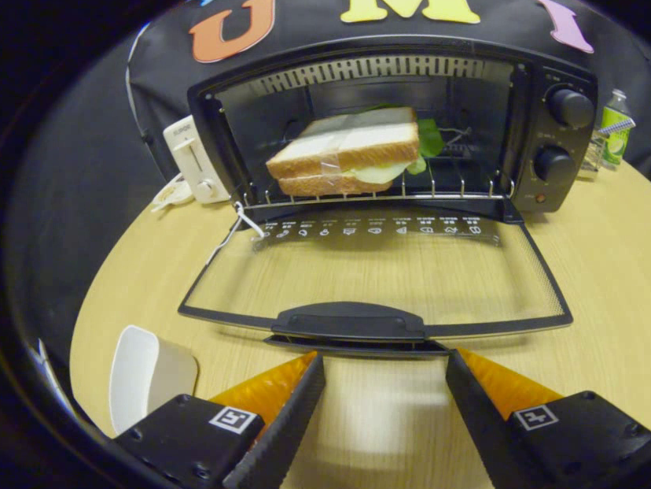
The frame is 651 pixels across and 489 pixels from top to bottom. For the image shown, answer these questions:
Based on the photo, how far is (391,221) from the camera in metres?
0.231

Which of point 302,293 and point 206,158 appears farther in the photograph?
point 206,158

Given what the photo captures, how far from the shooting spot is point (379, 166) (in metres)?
0.160

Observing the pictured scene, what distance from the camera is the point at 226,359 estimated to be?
6.05 inches

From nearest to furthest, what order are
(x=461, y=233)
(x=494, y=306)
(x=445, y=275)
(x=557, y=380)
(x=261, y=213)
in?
(x=557, y=380)
(x=494, y=306)
(x=445, y=275)
(x=461, y=233)
(x=261, y=213)

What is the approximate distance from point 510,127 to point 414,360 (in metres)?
0.197

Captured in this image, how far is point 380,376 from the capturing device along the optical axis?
0.124m

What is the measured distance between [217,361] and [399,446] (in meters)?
0.136

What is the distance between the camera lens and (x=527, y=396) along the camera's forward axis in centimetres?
5.9

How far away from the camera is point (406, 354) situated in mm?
125

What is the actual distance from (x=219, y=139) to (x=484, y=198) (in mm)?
249

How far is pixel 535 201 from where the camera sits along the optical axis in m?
0.162

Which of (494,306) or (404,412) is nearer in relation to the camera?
(404,412)

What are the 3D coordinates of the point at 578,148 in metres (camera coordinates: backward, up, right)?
(-0.107, 0.096, 0.189)

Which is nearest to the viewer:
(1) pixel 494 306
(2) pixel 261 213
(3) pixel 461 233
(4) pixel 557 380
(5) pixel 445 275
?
(4) pixel 557 380

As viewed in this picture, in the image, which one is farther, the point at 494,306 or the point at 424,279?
the point at 424,279

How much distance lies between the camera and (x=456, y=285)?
0.514 feet

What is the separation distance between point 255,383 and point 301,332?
4.5 cm

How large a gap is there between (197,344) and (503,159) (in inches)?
11.59

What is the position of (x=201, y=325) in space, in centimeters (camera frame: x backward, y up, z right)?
(-18.5, -7.3, -10.9)

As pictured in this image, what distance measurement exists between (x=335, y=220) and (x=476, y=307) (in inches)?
6.35

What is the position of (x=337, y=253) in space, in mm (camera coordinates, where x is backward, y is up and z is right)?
(-212, -9, 10)

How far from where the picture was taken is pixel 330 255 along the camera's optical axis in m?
0.213
